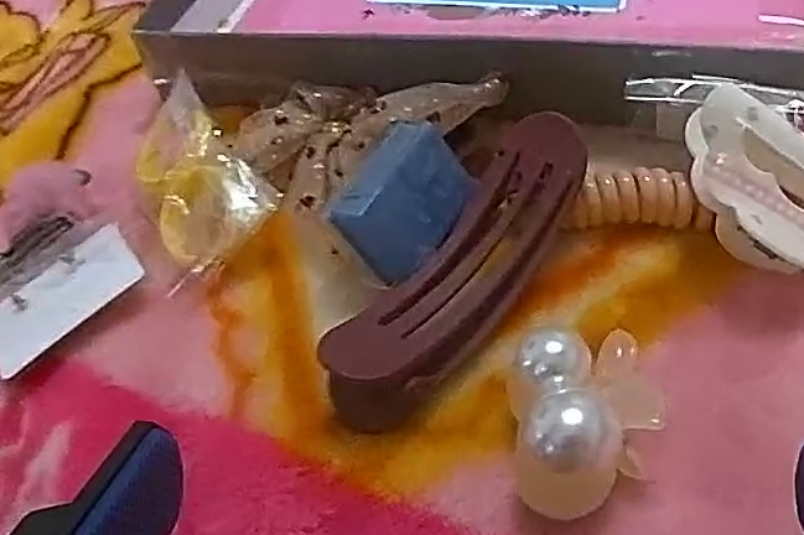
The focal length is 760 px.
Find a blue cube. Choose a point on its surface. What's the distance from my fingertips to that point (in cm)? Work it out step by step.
Where the fingertips would meet: pixel (496, 434), depth ≈ 12.9 cm
Blue cube: pixel (402, 196), depth ≈ 22.4 cm
Forward = object depth − fingertip depth = 22.4 − 12.9 = 9.5 cm
Right of the fingertips ≈ -2.7 cm
Down from the fingertips ≈ -4.5 cm
Distance = √(forward² + right² + down²) = √(9.5² + (-2.7)² + (-4.5)²) = 10.9 cm
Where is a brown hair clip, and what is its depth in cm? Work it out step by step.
Position in the image: (458, 253)
Edge pixels: (338, 418), (581, 136)
Apparent size = √((581 − 338)² + (418 − 136)²) = 372 px
Actual size ≈ 11.0 cm
Distance = focal length × actual size / apparent size = 760 × 11.0 / 372 = 22.5 cm
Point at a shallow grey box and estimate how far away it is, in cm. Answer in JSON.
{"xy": [496, 55], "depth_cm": 26.2}
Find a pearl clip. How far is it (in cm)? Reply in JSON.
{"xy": [575, 437], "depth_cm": 16.7}
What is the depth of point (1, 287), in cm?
24.1
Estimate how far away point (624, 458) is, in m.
0.190
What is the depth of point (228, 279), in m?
0.247
